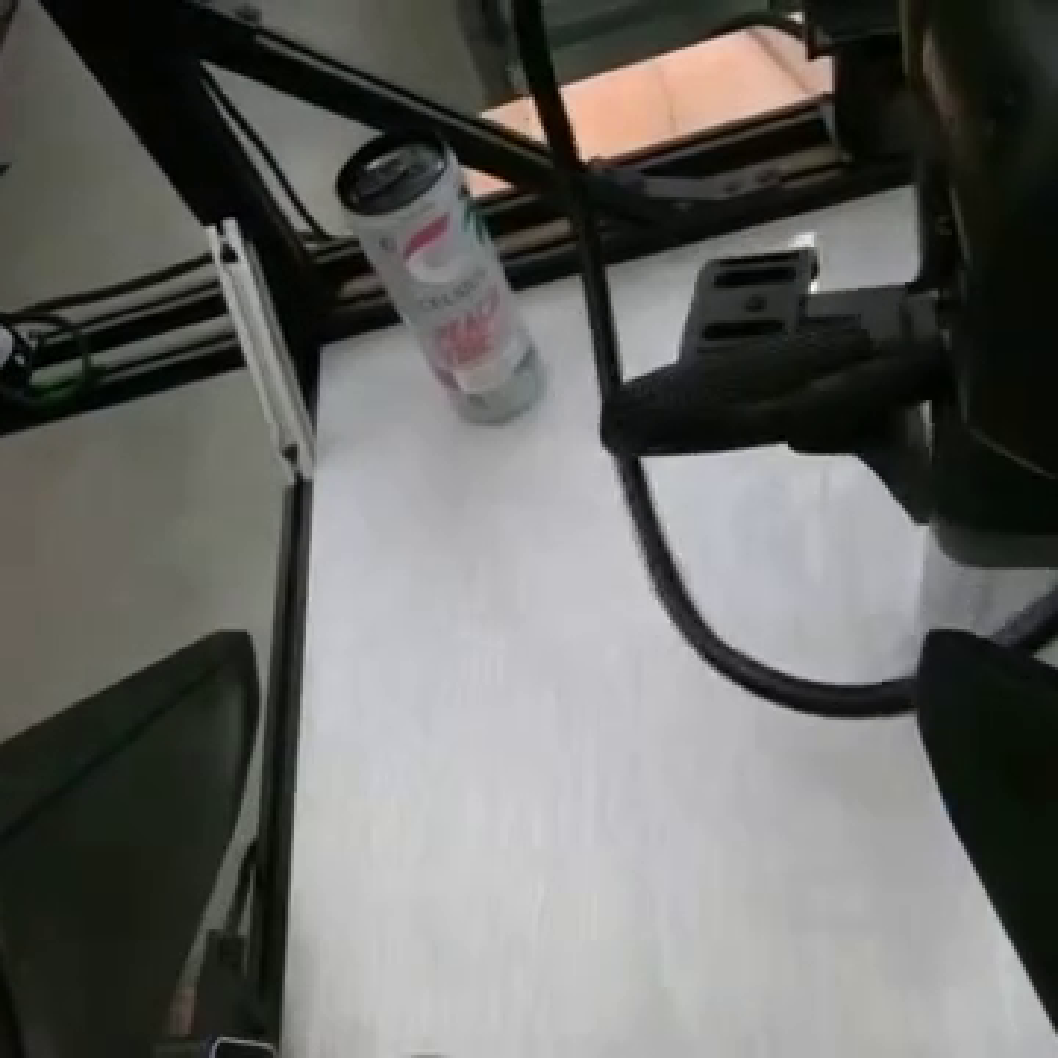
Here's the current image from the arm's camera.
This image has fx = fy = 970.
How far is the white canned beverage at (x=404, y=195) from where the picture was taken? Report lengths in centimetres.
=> 42.0
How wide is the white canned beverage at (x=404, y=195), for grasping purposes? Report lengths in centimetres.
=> 5.3
